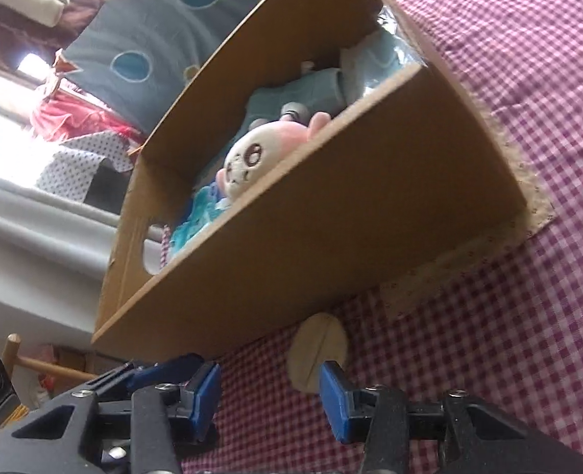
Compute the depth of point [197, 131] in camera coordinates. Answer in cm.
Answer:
About 44.8 centimeters
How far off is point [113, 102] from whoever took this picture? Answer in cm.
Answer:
About 177.1 centimeters
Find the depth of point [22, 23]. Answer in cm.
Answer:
About 93.3 centimeters
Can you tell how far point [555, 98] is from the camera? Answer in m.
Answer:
About 0.192 meters
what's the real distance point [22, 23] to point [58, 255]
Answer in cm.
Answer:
About 86.1 centimeters
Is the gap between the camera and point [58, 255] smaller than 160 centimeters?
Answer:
Yes
